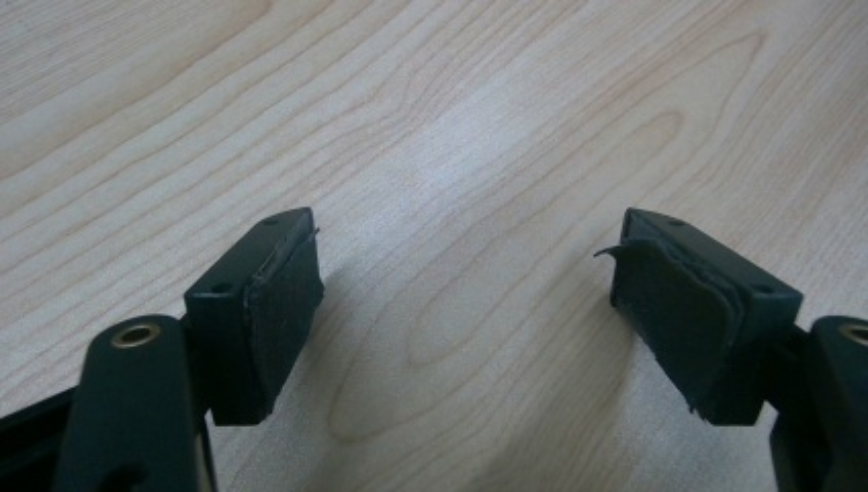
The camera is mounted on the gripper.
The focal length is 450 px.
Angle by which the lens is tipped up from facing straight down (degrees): 25
